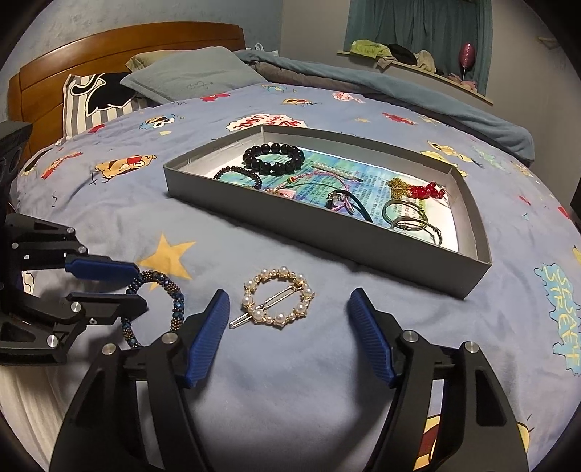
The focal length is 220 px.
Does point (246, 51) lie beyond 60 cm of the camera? Yes.
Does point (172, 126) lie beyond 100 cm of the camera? No.
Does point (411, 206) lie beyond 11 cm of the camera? Yes.
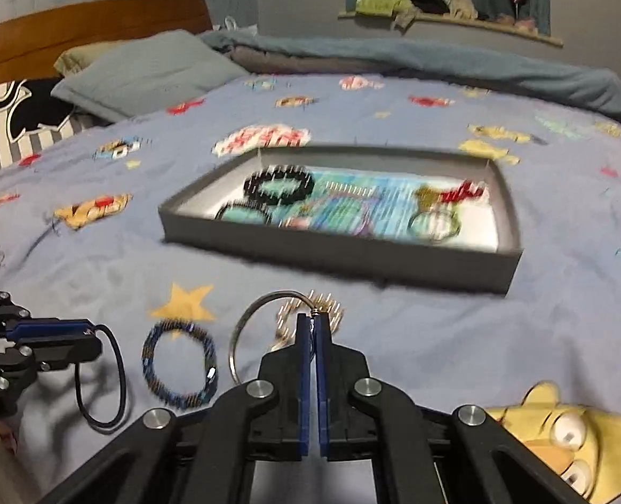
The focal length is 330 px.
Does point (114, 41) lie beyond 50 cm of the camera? Yes.
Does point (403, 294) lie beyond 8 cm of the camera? Yes.
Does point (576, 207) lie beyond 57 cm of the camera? No.
